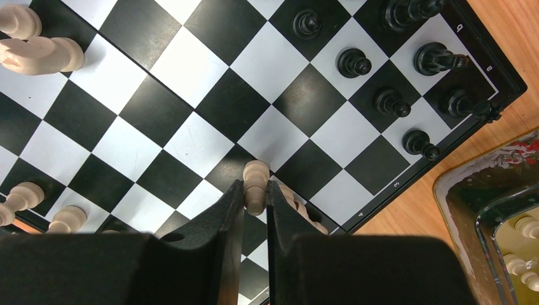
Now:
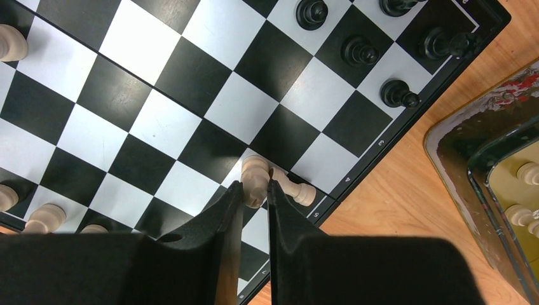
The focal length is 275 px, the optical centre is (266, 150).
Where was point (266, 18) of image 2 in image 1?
[310, 62]
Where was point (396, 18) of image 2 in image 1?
[427, 76]
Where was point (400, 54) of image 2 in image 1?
[425, 108]
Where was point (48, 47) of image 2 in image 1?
[102, 62]
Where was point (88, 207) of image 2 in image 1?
[110, 213]
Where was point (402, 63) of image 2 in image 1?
[426, 116]
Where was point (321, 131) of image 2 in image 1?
[343, 168]
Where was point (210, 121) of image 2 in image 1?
[242, 146]
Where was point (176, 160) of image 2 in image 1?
[203, 179]
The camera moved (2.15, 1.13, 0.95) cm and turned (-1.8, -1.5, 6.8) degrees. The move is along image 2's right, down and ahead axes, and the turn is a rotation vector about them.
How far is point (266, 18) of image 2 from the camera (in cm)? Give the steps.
Match in image 1: (310, 62)
Lens distortion: small
With the camera's turn undone = (310, 62) rotated by (1.8, 1.5, -6.8) degrees = (306, 47)
Shift in x = 306 - 266 = 40 px
Pixels from centre = 306 - 266 = 40 px
Depth = (focal length * move right - pixels from centre * move ahead) / shift = (275 * 2.15 - 40 * 0.95) / 40 = (591.25 - 38) / 40 = 553.25 / 40 = 13.8 cm
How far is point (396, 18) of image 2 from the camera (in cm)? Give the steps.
Match in image 1: (427, 76)
Lens distortion: small
With the camera's turn undone = (427, 76) rotated by (1.8, 1.5, -6.8) degrees = (428, 46)
Shift in x = 428 - 396 = 32 px
Pixels from centre = 428 - 266 = 162 px
Depth = (focal length * move right - pixels from centre * move ahead) / shift = (275 * 2.15 - 162 * 0.95) / 32 = (591.25 - 153.9) / 32 = 437.35 / 32 = 13.7 cm
